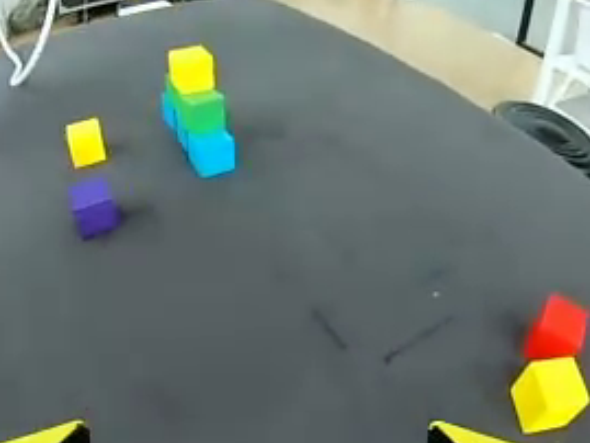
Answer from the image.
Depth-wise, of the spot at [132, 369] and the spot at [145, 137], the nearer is the spot at [132, 369].
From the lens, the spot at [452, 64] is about 274.4 cm away.
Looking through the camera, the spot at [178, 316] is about 26.7 cm away.
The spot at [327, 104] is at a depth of 48.6 cm.
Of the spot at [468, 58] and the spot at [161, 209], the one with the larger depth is the spot at [468, 58].
